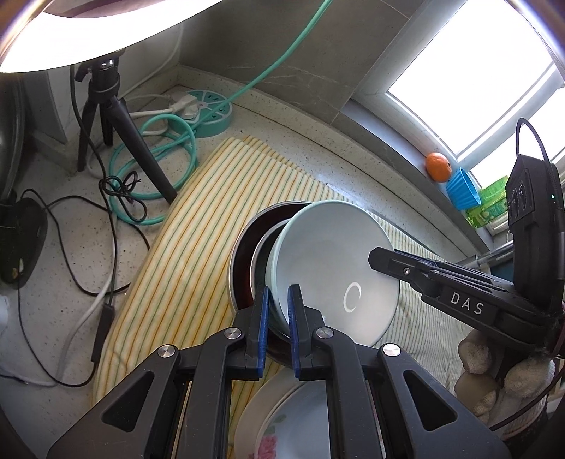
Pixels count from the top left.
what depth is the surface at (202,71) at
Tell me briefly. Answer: Its depth is about 13.2 inches.
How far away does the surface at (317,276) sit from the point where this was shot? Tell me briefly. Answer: I'd estimate 6.6 inches.
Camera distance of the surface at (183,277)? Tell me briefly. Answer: 7.8 inches from the camera.
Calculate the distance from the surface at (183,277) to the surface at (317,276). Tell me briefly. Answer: About 5.1 inches.
